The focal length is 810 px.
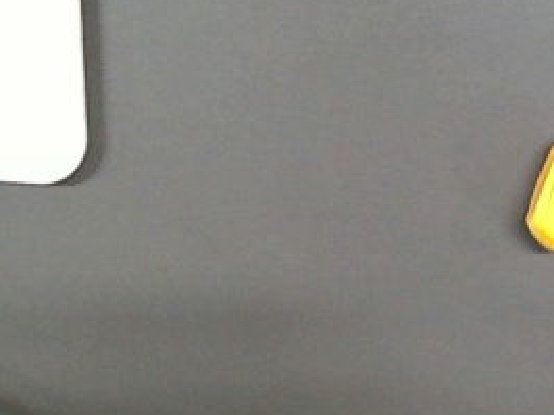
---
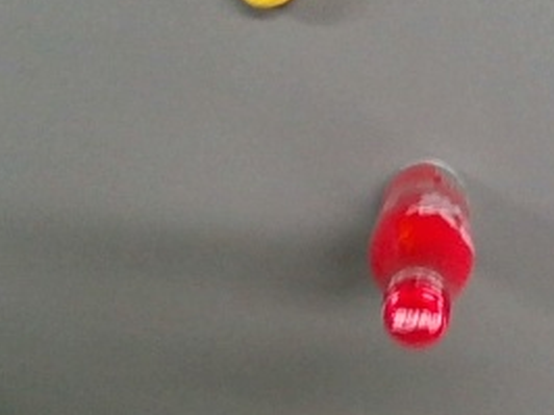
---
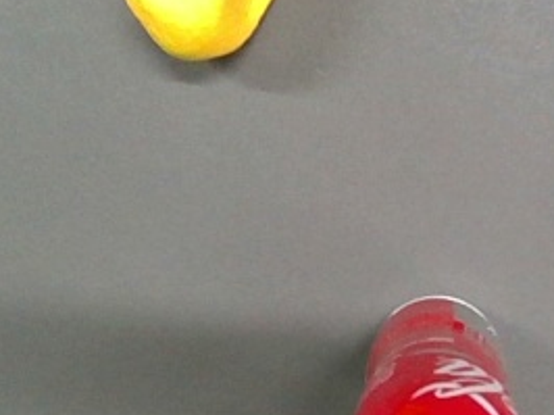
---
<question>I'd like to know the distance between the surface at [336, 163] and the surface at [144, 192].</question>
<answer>7.5 cm</answer>
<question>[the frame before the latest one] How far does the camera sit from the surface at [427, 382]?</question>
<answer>52.1 cm</answer>
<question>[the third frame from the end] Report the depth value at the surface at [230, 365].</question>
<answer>61.1 cm</answer>
